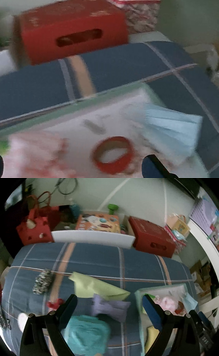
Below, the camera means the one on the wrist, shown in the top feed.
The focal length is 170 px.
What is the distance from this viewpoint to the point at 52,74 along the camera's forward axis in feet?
1.156

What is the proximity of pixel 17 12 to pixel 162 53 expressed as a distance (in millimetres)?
572

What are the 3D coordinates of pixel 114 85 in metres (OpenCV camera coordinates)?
(0.010, -0.006, 0.331)

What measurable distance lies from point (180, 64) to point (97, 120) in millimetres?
257

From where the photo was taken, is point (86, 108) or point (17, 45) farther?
point (17, 45)

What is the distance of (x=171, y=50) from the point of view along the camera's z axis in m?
0.429

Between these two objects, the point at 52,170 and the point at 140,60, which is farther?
the point at 140,60

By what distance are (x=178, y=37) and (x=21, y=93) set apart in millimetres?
1064

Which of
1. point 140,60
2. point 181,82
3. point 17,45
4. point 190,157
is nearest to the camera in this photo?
point 190,157

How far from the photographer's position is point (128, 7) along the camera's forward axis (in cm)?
55.1

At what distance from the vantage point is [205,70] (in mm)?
608

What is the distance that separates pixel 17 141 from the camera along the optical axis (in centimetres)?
15.5

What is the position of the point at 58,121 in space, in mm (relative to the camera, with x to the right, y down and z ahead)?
(-82, 52, 258)

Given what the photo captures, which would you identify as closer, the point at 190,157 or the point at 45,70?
the point at 190,157

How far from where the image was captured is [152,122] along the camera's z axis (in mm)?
232

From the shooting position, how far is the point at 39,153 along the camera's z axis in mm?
151

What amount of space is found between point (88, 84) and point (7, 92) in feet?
0.584

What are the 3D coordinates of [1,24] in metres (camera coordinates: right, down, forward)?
(-0.424, -0.283, 0.545)

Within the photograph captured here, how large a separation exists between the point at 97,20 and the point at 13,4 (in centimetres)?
36.6

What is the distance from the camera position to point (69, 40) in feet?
1.561

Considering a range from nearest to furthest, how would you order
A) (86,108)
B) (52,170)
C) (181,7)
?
1. (52,170)
2. (86,108)
3. (181,7)

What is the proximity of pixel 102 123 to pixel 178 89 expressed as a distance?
0.177 meters

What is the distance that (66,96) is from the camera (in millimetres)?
310
